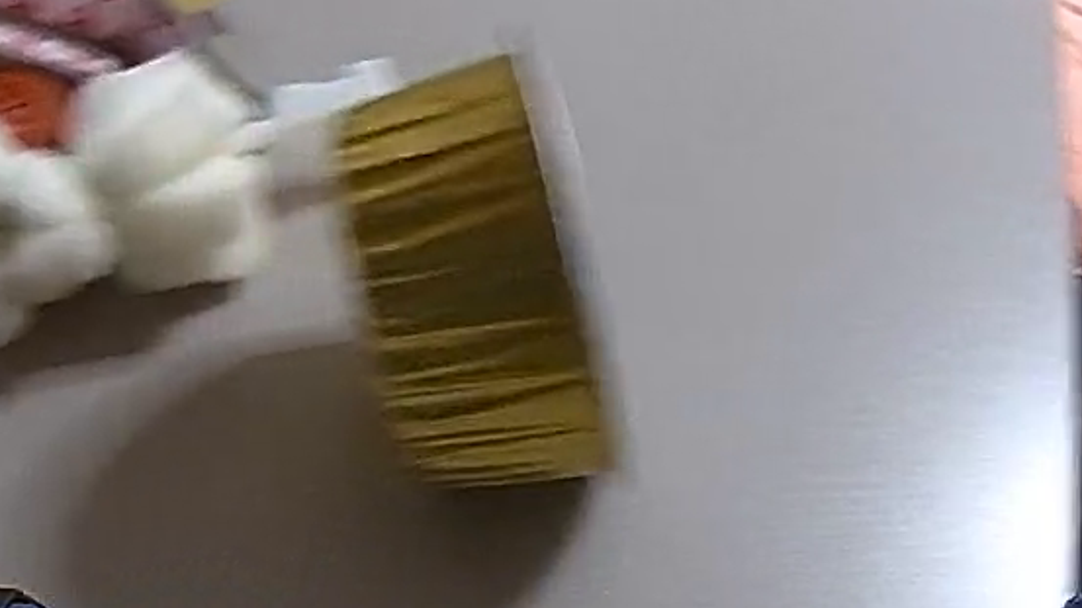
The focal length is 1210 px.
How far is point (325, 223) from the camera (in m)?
0.268
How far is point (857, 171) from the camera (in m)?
0.310
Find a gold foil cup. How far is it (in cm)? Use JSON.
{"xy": [474, 323], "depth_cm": 17.5}
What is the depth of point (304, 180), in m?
0.278
